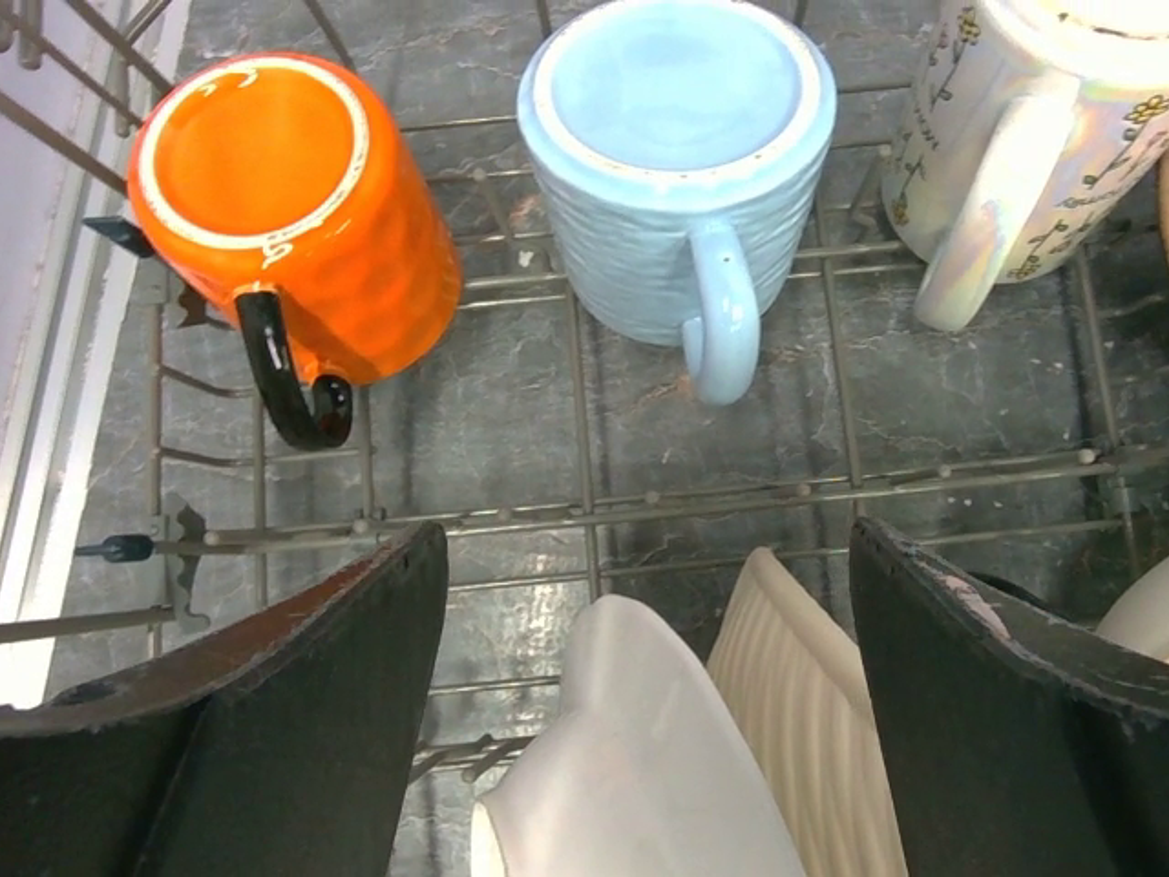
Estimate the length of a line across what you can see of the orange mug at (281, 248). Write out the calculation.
Real size ≈ 7.7 cm
Endpoints: (209, 298), (413, 159)
Size in pixels = √((413 − 209)² + (298 − 159)²) = 247 px
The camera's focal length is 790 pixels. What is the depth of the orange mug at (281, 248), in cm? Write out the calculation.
Depth = focal length × real size / size in pixels = 790 × 7.7 / 247 = 24.6 cm
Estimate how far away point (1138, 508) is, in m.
0.344
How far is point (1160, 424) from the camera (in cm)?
35.4
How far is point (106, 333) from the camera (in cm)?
37.0
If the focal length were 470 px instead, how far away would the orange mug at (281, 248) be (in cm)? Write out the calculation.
Depth = focal length × real size / size in pixels = 470 × 7.7 / 247 = 14.7 cm
